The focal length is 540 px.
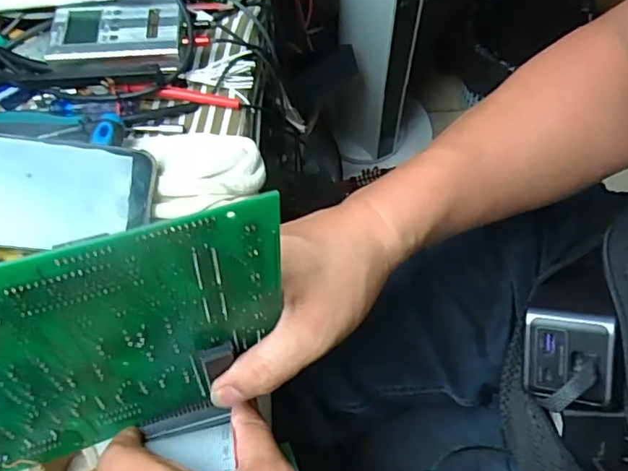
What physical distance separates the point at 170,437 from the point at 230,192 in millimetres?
171

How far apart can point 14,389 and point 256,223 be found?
12.9cm

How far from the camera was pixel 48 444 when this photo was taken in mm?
274

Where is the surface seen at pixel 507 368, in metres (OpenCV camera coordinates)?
(0.143, 0.098, 0.402)

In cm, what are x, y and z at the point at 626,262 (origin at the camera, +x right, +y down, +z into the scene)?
(18.0, 1.6, 31.6)

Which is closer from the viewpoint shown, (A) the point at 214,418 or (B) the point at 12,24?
(A) the point at 214,418

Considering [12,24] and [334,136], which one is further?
[334,136]

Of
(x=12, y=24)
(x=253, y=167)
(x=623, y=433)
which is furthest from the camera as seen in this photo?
(x=12, y=24)

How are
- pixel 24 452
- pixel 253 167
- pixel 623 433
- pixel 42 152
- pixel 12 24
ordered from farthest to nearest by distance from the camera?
pixel 12 24
pixel 253 167
pixel 42 152
pixel 623 433
pixel 24 452

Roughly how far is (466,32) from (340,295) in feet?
2.972

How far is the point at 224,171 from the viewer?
1.272ft

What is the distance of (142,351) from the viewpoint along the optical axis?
0.247 meters

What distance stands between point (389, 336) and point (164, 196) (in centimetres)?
19.5

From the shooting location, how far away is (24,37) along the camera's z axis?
17.57 inches

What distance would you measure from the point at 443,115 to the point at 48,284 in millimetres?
1092

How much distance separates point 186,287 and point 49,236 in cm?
17.2

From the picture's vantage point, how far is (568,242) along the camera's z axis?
410mm

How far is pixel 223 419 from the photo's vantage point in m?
0.299

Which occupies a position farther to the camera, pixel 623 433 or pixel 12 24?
pixel 12 24

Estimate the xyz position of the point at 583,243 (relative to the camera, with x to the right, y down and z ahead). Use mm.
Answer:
(202, 6, 410)

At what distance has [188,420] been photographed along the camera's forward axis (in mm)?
297

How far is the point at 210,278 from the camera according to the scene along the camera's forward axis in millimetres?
226

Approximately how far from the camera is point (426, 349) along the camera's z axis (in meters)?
0.409
